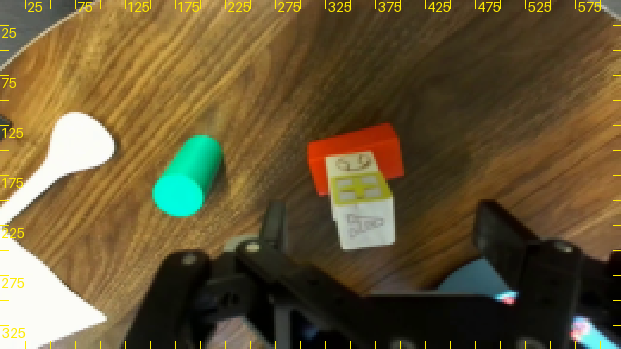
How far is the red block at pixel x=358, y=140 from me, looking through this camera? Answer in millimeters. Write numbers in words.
Two hundred thirty-eight millimetres

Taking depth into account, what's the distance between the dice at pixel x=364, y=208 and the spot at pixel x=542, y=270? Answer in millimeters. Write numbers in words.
Eighty-nine millimetres

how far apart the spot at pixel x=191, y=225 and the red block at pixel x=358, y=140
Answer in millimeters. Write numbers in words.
One hundred fifty-two millimetres

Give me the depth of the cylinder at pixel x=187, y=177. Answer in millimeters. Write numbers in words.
One hundred ninety-nine millimetres

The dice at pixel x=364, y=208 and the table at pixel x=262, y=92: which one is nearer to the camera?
The dice

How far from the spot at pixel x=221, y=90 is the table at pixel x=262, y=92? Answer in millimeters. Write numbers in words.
Twenty-seven millimetres

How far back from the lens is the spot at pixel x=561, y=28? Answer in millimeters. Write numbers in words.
Two hundred twenty-two millimetres

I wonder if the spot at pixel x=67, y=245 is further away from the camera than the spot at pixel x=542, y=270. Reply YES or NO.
YES

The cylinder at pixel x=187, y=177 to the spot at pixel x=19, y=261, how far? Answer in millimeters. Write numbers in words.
Two hundred seventeen millimetres

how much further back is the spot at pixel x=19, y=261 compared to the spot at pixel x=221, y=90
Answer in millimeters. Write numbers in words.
Sixty-six millimetres

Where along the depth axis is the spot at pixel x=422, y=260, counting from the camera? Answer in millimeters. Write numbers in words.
Three hundred fifteen millimetres

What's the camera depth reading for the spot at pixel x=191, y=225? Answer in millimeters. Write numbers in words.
Two hundred eighty-eight millimetres

